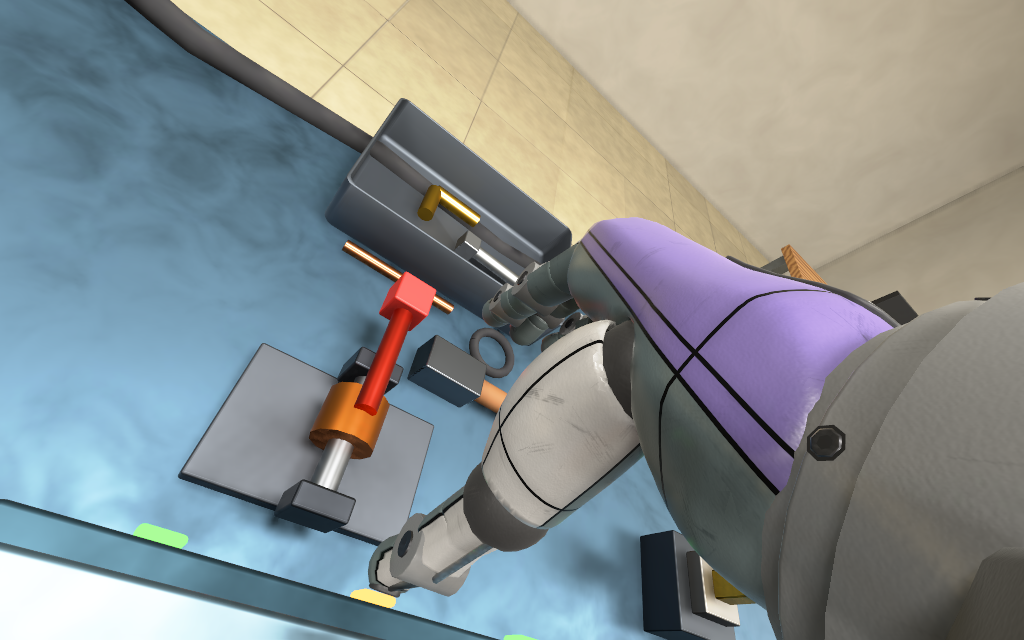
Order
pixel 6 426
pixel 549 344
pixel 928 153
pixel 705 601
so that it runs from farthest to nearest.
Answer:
1. pixel 928 153
2. pixel 705 601
3. pixel 6 426
4. pixel 549 344

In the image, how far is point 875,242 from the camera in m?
4.68

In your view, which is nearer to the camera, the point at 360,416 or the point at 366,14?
the point at 360,416

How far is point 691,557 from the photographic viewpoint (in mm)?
473

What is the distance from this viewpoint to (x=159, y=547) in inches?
5.33

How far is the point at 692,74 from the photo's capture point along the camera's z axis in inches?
149.89

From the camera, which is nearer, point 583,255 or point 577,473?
point 577,473

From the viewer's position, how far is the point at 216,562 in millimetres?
142

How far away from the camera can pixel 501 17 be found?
11.073ft

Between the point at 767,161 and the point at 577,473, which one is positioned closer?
the point at 577,473

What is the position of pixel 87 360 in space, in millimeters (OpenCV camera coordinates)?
(-256, 24, 280)

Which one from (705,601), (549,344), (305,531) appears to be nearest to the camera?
(549,344)

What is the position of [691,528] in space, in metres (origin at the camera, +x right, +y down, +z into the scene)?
(0.026, 0.031, 0.068)

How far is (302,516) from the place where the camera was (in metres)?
0.28

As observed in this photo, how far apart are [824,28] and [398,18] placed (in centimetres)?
314.2

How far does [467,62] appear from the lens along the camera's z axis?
106.82 inches

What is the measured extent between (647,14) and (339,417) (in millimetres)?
4188

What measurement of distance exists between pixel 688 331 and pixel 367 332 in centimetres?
37.4

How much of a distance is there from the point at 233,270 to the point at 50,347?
0.387 ft

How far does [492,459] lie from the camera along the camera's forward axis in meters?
0.10

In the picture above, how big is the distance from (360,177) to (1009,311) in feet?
1.69

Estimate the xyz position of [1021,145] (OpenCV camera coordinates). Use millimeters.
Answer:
(4230, -1449, 3856)

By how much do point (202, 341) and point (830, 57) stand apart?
4682mm
